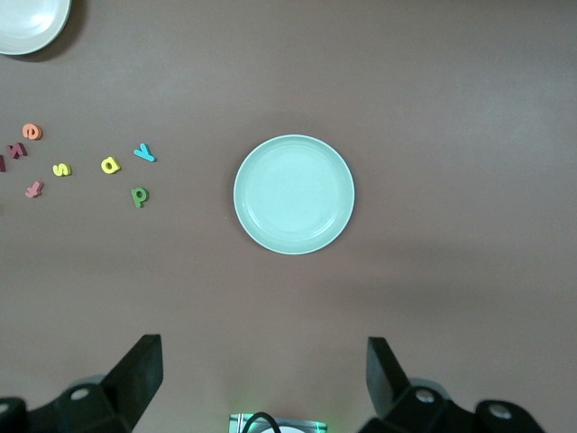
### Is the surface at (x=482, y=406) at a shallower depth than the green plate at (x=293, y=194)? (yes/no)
yes

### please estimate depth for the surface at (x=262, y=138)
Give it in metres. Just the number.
0.579

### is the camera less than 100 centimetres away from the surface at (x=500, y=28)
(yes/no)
yes

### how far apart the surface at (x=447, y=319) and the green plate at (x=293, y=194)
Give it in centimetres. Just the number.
36.6

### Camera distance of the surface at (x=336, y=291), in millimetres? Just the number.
630

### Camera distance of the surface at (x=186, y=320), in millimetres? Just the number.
646

